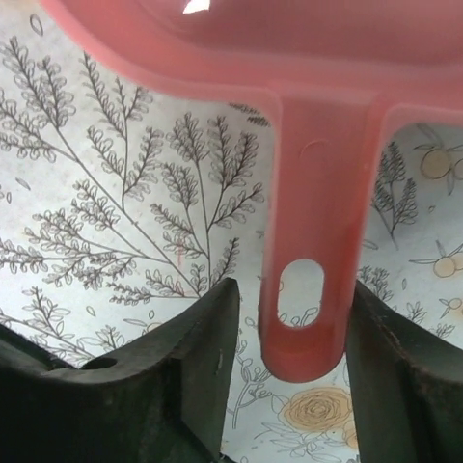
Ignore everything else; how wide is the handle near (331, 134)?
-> 2.6 cm
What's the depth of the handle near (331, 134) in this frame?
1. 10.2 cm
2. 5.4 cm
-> 1
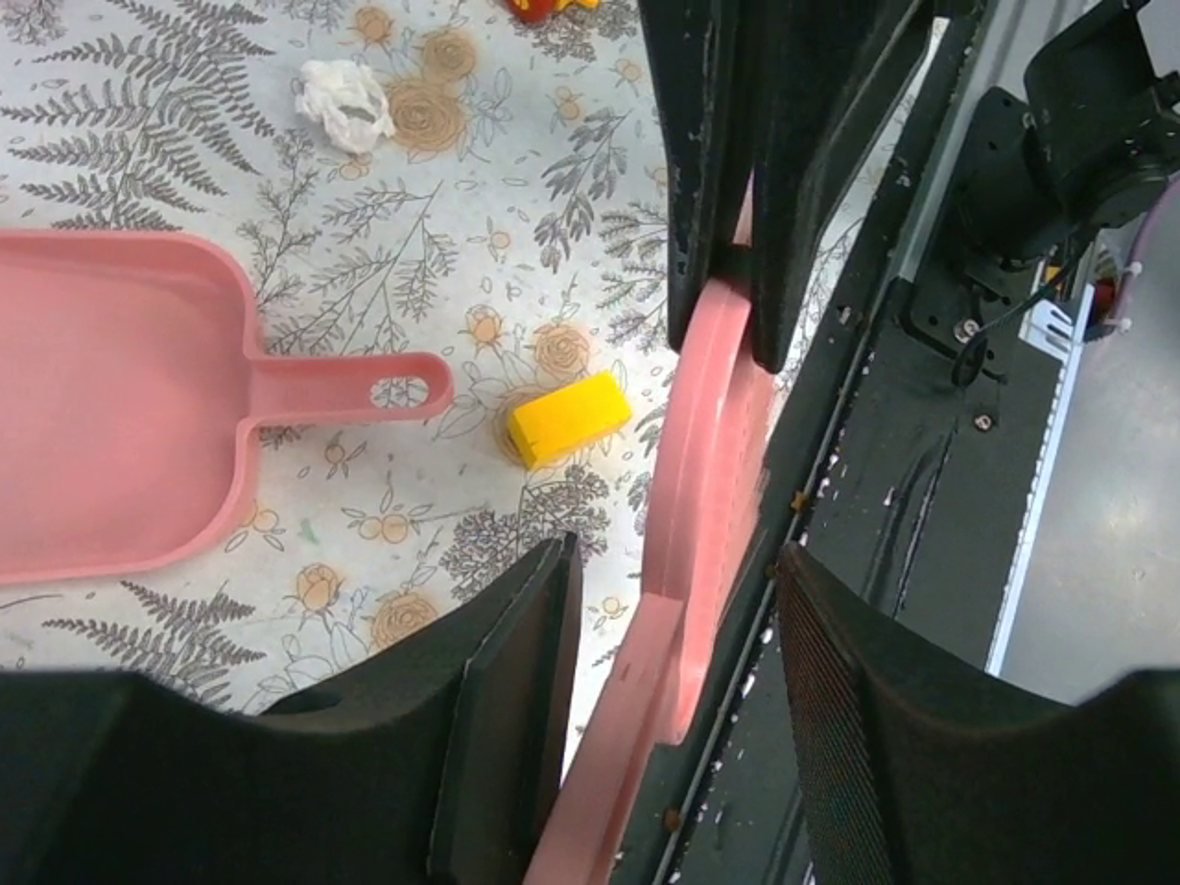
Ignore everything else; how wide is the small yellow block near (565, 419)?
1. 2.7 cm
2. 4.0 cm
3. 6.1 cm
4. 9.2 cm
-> 1
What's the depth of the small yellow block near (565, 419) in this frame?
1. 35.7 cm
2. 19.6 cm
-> 1
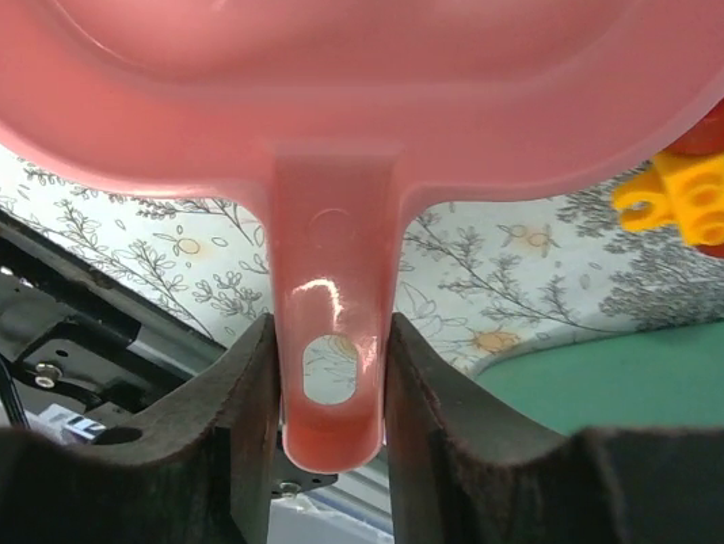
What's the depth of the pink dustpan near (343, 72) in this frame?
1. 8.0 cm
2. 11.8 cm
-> 2
